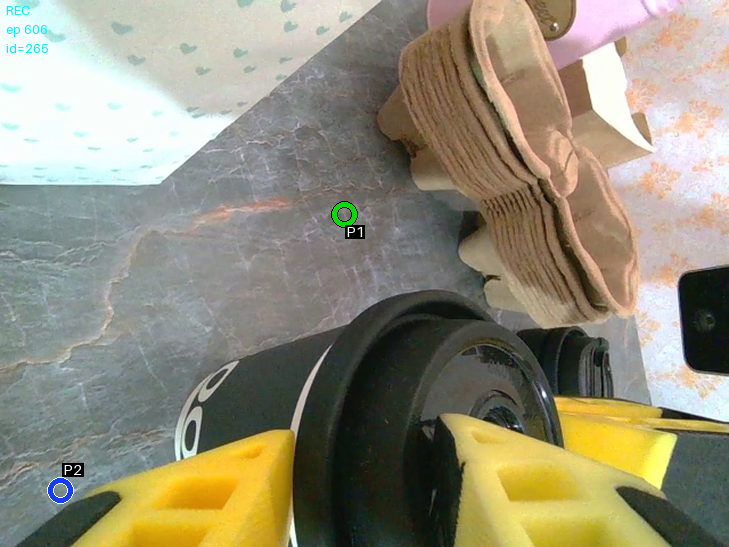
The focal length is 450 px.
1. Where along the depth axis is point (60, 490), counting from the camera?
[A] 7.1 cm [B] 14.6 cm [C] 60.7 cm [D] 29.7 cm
[B]
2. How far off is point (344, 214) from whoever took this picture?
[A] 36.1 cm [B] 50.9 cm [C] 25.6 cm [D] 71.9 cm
[C]
